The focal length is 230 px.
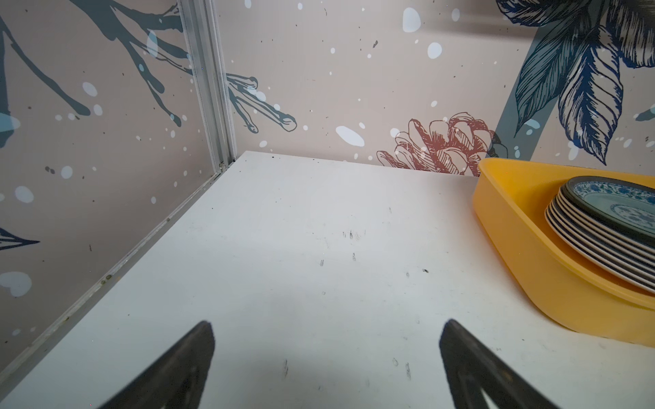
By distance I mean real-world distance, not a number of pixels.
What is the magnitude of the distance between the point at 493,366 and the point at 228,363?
187 mm

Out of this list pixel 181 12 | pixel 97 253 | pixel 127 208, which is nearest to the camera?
pixel 97 253

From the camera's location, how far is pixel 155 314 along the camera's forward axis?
207mm

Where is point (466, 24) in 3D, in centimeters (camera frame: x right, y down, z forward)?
(22.9, -26.8, 37.5)

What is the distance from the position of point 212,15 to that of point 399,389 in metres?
0.543

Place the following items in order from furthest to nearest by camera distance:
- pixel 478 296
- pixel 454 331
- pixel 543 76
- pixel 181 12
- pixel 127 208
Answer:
pixel 543 76, pixel 181 12, pixel 127 208, pixel 478 296, pixel 454 331

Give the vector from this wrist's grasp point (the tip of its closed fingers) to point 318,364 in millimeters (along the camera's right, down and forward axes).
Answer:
(-6, 74, 91)

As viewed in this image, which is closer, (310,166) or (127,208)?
(127,208)

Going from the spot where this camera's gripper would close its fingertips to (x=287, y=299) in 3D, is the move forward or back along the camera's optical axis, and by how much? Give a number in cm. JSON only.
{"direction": "forward", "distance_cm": 13.4}

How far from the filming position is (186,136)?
0.410 metres

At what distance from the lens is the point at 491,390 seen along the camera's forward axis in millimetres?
68

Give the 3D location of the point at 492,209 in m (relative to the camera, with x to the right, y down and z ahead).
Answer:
(0.218, 0.013, 0.302)

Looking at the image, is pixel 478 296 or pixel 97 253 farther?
pixel 97 253

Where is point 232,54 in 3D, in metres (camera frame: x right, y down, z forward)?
(-0.174, -0.252, 0.426)

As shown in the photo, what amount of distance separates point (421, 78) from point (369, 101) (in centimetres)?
9.7

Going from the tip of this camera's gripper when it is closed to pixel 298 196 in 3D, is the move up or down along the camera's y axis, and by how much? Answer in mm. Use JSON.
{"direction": "up", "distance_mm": 55}

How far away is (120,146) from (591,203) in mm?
616

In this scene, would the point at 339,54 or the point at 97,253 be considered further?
the point at 339,54

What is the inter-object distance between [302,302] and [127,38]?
0.370 meters

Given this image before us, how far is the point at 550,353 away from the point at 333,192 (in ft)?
0.975

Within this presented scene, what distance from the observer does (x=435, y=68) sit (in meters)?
0.409

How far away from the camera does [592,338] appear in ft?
0.707

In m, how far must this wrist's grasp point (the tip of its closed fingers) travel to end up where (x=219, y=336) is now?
0.150

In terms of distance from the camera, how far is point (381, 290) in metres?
0.243

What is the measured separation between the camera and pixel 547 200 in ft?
1.216

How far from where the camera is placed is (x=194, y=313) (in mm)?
210

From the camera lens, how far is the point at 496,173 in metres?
0.363
